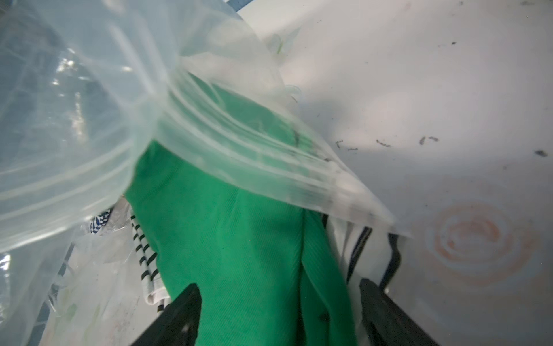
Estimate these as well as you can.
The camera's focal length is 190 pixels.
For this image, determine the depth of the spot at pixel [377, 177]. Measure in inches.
5.1

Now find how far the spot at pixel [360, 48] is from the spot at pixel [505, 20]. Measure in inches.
3.3

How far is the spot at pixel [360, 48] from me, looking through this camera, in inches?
6.5

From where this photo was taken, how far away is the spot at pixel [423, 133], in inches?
4.8

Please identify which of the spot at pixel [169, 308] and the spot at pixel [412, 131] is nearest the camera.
spot at pixel [169, 308]

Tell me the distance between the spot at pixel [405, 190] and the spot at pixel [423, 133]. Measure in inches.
1.4

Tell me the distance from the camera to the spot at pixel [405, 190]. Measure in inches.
4.7

